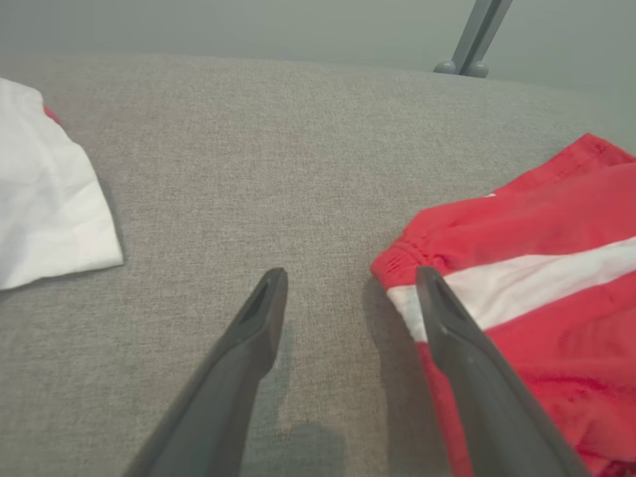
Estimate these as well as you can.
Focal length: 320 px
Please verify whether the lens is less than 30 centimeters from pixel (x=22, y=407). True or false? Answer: True.
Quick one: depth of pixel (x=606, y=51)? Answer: 55.6 centimeters.
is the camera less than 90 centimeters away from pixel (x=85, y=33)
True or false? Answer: True.
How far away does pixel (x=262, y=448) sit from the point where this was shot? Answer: 12.1 centimeters.
